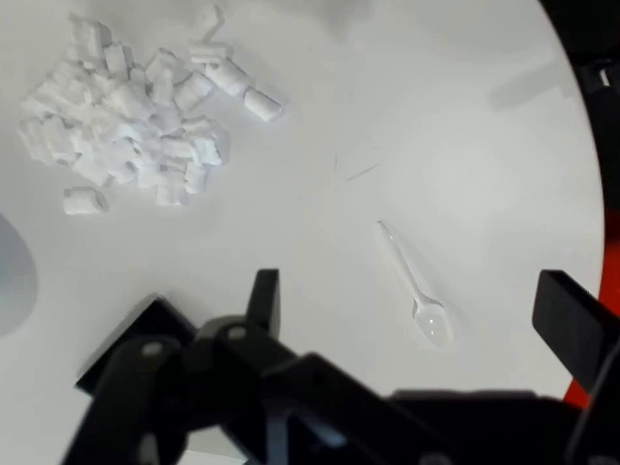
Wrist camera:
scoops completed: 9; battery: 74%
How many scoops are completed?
9 scoops
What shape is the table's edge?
The table's visible edge is curved.
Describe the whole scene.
A white table with a curved edge holds a pile of small white pieces and a clear or white plastic spoon. Black gripper parts reach in from the bottom and right, and a black object lies at the lower left. Something red is visible beyond the table on the right.
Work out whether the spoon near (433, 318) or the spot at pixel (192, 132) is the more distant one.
The spoon near (433, 318) is the more distant one.
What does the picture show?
It shows a robot gripper's view of a white table with a plastic spoon and a heap of small white pieces on it.
